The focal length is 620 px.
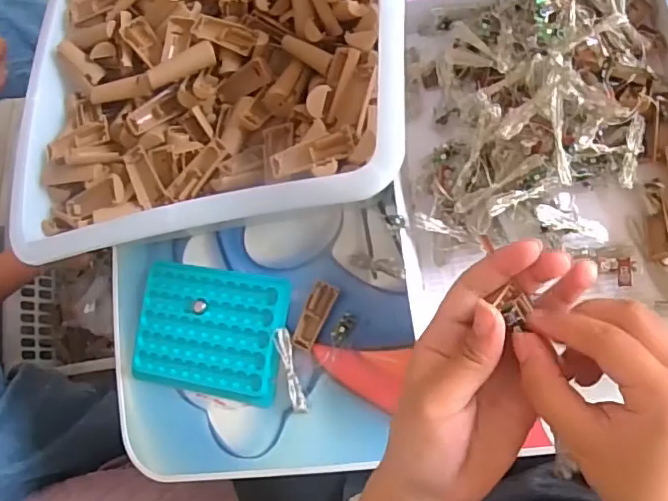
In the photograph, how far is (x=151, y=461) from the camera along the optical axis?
1.541 feet

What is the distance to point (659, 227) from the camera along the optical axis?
39.2 centimetres

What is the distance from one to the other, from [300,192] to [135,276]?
21.1 cm

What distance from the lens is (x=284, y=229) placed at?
473 mm

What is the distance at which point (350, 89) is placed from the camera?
0.388 metres

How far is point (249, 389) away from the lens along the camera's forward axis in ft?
1.475

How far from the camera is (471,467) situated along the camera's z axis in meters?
0.266

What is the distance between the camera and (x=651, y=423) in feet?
0.670

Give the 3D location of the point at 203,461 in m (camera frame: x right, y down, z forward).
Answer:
(-0.109, 0.156, 0.459)

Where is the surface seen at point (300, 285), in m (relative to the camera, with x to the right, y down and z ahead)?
(-0.025, 0.025, 0.464)

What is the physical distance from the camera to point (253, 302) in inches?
18.16

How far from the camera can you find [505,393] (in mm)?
270

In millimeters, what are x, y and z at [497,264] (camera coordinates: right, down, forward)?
(70, 6, 258)
